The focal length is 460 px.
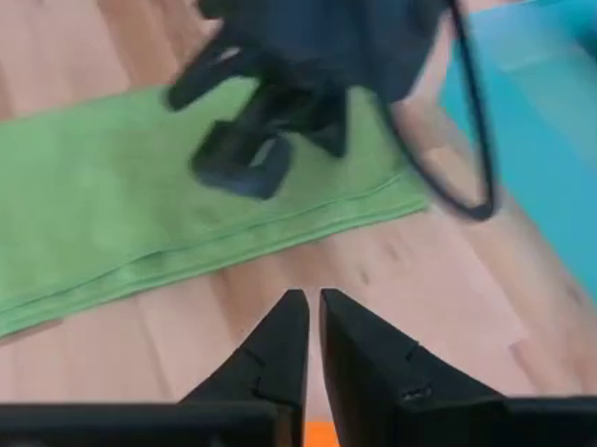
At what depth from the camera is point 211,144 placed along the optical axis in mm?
246

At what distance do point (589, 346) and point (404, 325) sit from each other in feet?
0.39

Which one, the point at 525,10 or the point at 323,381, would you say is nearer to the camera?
the point at 323,381

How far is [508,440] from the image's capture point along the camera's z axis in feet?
0.12

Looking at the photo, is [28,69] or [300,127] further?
[28,69]

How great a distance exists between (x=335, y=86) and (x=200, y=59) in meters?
0.08

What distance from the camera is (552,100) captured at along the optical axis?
0.41 meters

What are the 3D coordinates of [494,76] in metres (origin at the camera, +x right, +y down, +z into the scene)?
(0.134, -0.101, 0.323)

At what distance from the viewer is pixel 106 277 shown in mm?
279

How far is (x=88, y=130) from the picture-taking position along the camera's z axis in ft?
1.08

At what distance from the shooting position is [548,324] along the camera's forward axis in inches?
12.01

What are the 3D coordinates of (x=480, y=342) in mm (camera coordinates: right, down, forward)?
(113, 74, 293)

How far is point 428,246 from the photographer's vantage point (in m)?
0.32

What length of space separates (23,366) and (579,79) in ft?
1.61

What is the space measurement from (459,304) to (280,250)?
12.1 cm

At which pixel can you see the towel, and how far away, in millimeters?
[28, 225], 289 millimeters

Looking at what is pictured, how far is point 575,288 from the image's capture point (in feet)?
1.05

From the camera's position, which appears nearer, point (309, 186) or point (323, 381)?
point (323, 381)
